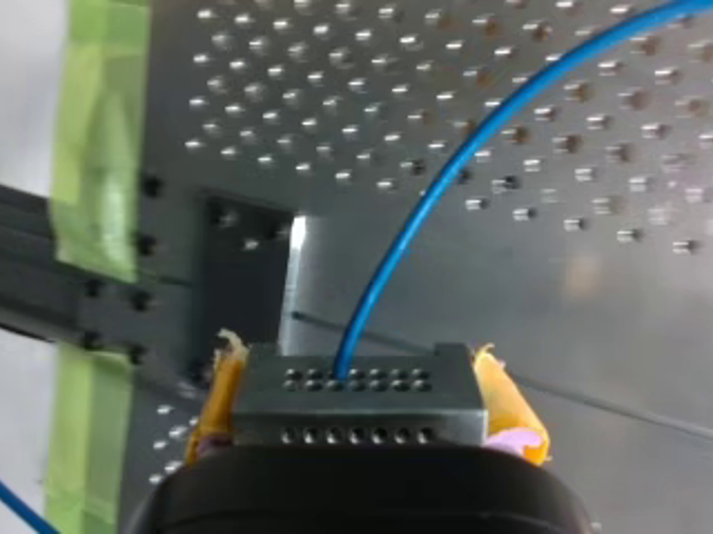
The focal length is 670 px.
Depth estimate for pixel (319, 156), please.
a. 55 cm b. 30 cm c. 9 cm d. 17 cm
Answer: b
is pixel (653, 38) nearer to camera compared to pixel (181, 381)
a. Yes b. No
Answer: a
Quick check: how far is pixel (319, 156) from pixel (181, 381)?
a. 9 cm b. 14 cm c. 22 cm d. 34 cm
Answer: b
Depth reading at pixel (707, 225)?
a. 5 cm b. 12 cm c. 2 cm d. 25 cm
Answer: d
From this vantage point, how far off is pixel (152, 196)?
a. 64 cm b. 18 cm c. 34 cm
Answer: c
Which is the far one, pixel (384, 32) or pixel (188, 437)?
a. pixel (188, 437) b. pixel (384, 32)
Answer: a
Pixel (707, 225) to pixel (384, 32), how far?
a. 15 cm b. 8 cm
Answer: a
